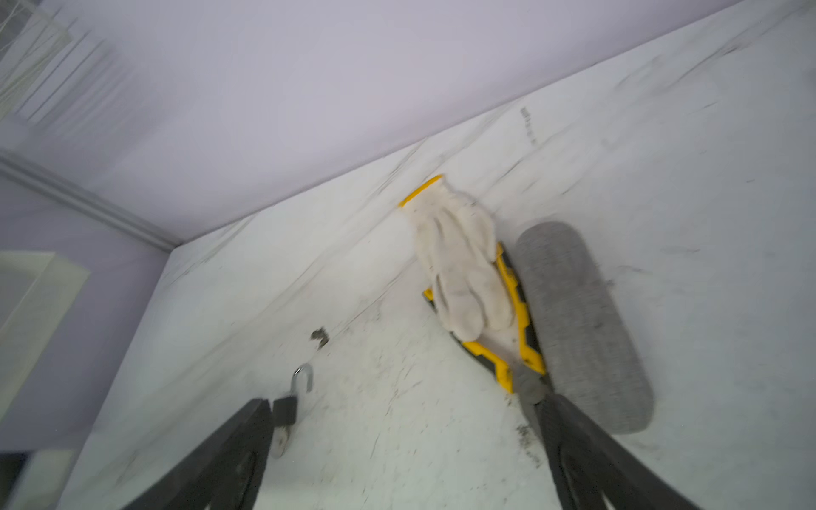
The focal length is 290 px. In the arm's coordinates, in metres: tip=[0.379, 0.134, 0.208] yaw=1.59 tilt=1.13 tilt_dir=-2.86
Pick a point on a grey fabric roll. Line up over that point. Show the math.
Grey fabric roll: pixel (596, 372)
Going straight down, the gripper lands at: (512, 436)
Gap right in the image ≈ 0.071 m
Gap up in the image ≈ 0.032 m
Image right, in the arm's axes = (cos(yaw), sin(yaw)) = (cos(1.59), sin(1.59)) = (-0.019, 1.000)
Image up, in the arm's axes = (-sin(yaw), cos(yaw)) = (-1.000, -0.019)
Move = gap right × image right + gap up × image up = 0.071 × (-0.019, 1.000) + 0.032 × (-1.000, -0.019) = (-0.033, 0.070) m
New position = tip + move = (0.379, 0.134) + (-0.033, 0.070) = (0.346, 0.204) m
Distance to move = √((-0.033)² + 0.070²) = 0.077 m
Already lined up (within 0.02 m)? 0.077 ≥ 0.02, so no
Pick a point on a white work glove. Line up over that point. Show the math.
White work glove: pixel (454, 236)
Going straight down, the gripper lands at: (512, 436)
Gap right in the image ≈ -0.021 m
Gap up in the image ≈ 0.182 m
Image right, in the arm's axes = (cos(yaw), sin(yaw)) = (cos(1.59), sin(1.59)) = (-0.019, 1.000)
Image up, in the arm's axes = (-sin(yaw), cos(yaw)) = (-1.000, -0.019)
Move = gap right × image right + gap up × image up = -0.021 × (-0.019, 1.000) + 0.182 × (-1.000, -0.019) = (-0.182, -0.024) m
New position = tip + move = (0.379, 0.134) + (-0.182, -0.024) = (0.197, 0.110) m
Distance to move = √((-0.182)² + (-0.024)²) = 0.184 m
Already lined up (within 0.02 m)? 0.184 ≥ 0.02, so no
